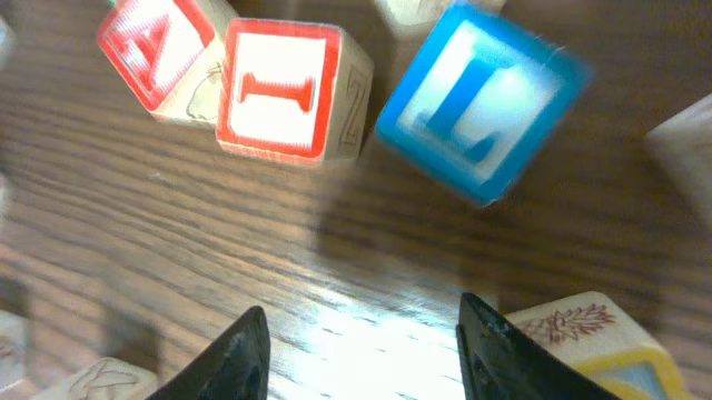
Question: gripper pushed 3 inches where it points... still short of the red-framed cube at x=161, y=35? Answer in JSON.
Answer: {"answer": false}

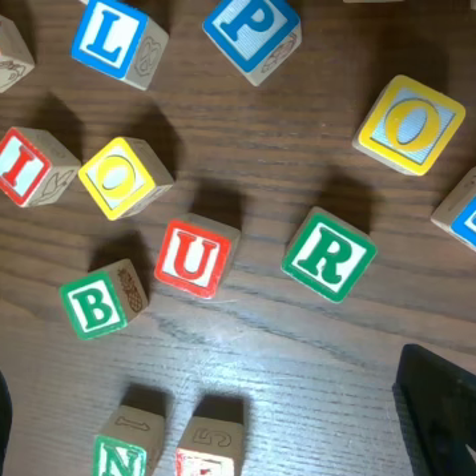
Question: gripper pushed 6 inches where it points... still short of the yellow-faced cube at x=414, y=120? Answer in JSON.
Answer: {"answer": false}

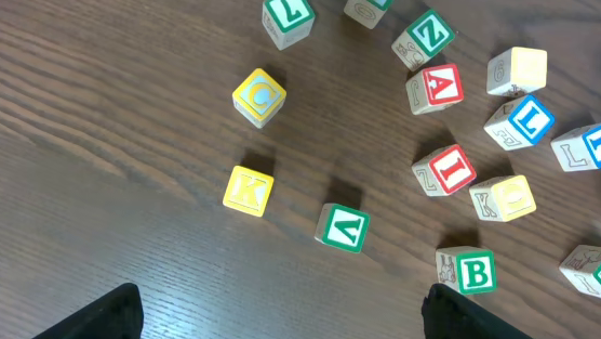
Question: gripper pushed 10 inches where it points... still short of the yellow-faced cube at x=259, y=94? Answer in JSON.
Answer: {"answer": false}

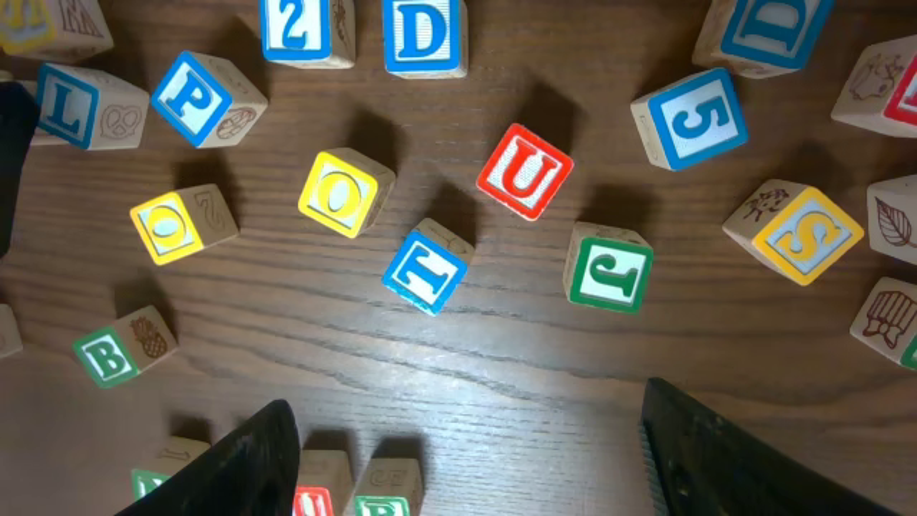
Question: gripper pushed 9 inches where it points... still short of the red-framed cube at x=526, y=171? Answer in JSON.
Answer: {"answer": false}

